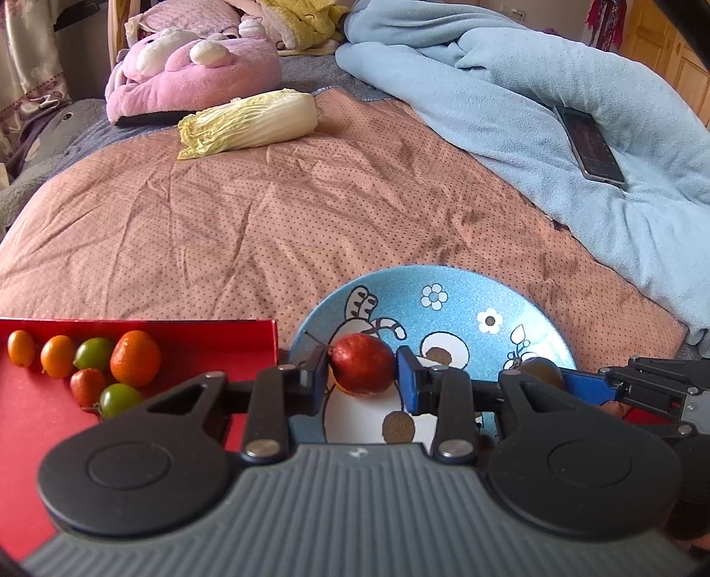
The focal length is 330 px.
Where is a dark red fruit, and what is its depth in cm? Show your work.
Location: (363, 363)
Edges: (332, 369), (395, 358)
Span in pixels = sqrt((395 - 332)**2 + (369 - 358)**2) = 64 px
Physical span ~ 2.8 cm
Distance from the camera = focal length * physical span / span in pixels = 330 * 2.8 / 64 = 14.4 cm
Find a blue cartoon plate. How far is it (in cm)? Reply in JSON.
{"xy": [457, 317], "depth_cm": 26.2}
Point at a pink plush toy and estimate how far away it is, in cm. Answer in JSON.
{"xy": [171, 71], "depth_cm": 43.8}
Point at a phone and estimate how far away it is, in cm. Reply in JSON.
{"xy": [595, 159], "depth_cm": 35.8}
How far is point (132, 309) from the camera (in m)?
0.237
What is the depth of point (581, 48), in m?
0.335
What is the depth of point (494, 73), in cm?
45.2
